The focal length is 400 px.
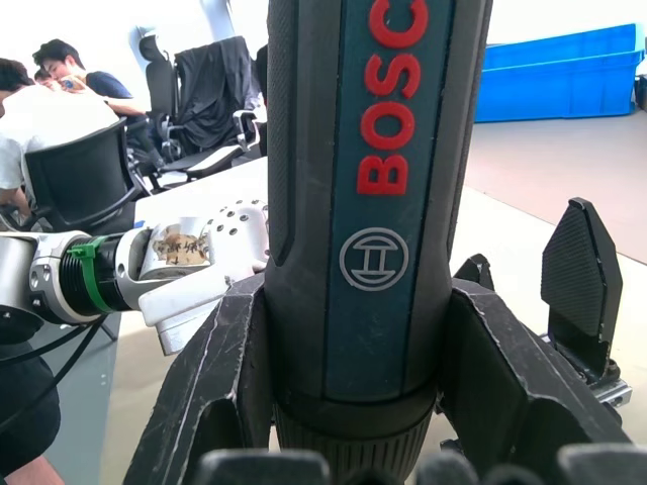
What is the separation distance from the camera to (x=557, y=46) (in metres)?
0.65

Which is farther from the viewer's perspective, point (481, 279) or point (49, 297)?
point (49, 297)

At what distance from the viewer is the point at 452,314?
0.08 m

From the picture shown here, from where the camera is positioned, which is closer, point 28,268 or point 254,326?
point 254,326

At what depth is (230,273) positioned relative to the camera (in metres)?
0.16

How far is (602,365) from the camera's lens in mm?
148

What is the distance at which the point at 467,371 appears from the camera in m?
0.07

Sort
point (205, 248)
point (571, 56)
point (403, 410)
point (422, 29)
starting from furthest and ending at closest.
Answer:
point (571, 56) → point (205, 248) → point (403, 410) → point (422, 29)

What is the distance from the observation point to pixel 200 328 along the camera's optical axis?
0.220ft

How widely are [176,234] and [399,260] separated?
0.23 metres

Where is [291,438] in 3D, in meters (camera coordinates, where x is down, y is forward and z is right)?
(0.042, 0.084, -0.007)

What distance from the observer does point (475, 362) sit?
6.8cm

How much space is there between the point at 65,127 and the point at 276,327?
5.082 ft

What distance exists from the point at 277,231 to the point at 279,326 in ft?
0.06

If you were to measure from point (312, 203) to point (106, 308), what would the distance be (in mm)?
268

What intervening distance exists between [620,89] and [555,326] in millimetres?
491

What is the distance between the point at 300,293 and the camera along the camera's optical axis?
6.9cm

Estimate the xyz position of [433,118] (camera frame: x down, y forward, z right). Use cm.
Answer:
(-1.8, 6.0, 1.7)

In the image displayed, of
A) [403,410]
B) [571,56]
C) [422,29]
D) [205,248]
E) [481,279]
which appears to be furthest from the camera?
[571,56]

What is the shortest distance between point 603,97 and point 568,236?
1.646 feet

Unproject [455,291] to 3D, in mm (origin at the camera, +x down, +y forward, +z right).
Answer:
(10, 77, 26)

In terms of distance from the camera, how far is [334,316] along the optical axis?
0.225ft

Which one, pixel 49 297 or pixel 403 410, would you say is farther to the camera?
pixel 49 297
